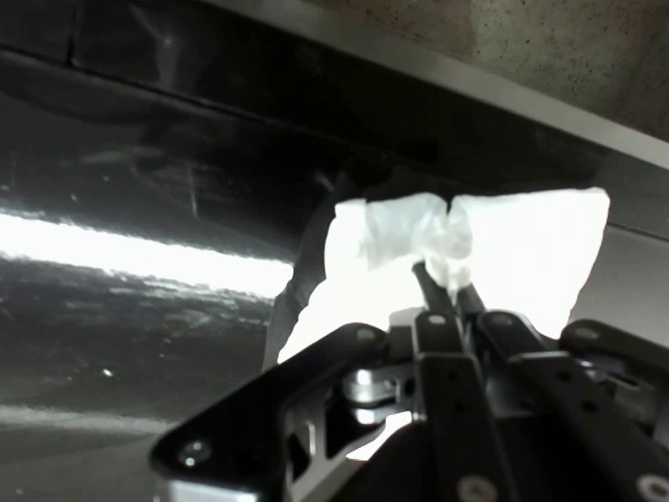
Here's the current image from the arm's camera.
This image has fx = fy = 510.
**Question:** Are the camera and the point at (545,157) separated by more than 0.09 meters?
**Answer:** Yes

**Question:** What is the depth value of the point at (277,125)? (in m) Just the number.
**Answer:** 0.144

**Question:** Is the gap between the camera and the point at (89,382) smaller than 0.09 meters?
**Answer:** No

**Question:** Please determine how far apart the point at (89,382) and the point at (545,157) are. (in m) Just the number.
**Answer:** 0.169

**Question:** Looking at this photo, what's the depth of the point at (594,355)? (in m) Just the number.
**Answer:** 0.115

**Question:** What's the 3D distance the point at (343,74) to the point at (594,355)? (in m) Just the number.
**Answer:** 0.096

**Question:** How far do you reckon the point at (104,298) is from the point at (277,125)? (in m) Just the number.
**Answer:** 0.076

**Question:** Is distance camera to the point at (420,58) smaller than 0.1 meters?
**Answer:** No

